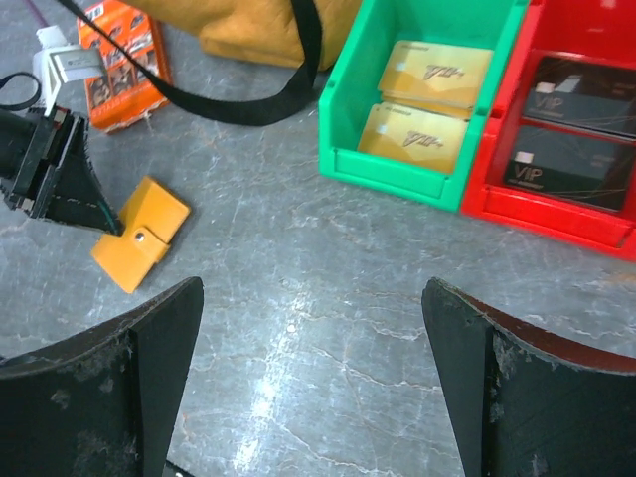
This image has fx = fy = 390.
* **the spot at [173, 314] camera distance:** 12.0cm
* **direct distance the spot at [618, 91]–the spot at [173, 314]:** 36.3cm
* **distance camera to the spot at [179, 287]:** 13.2cm
* **the spot at [99, 380] distance to camera:** 7.9cm
* **the spot at [618, 91] camera depth:** 30.2cm
* **depth reading for the spot at [215, 177]:** 40.5cm
